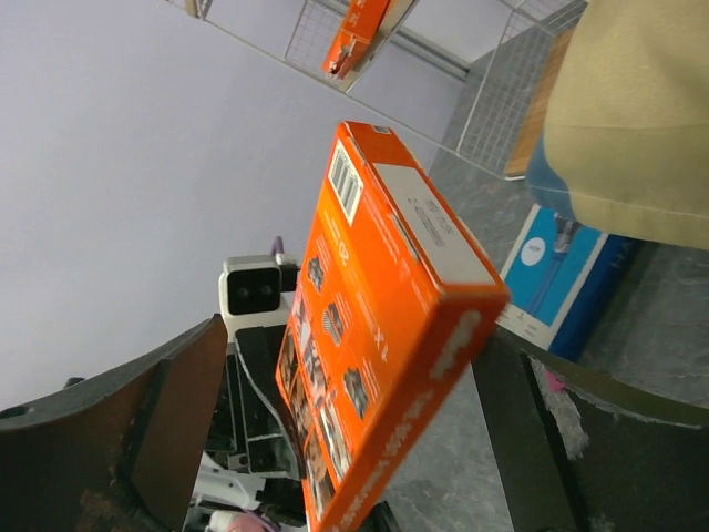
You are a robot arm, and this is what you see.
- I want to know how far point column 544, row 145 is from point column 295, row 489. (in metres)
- Best guess: 0.519 metres.
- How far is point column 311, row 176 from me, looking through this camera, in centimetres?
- 86.1 centimetres or so.
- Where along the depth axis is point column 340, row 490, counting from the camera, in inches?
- 6.7 inches, roughly.
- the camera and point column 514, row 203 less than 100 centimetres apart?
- Yes
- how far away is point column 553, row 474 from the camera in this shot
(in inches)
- It's about 3.5 inches away.
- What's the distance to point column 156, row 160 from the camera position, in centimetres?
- About 79.8 centimetres.
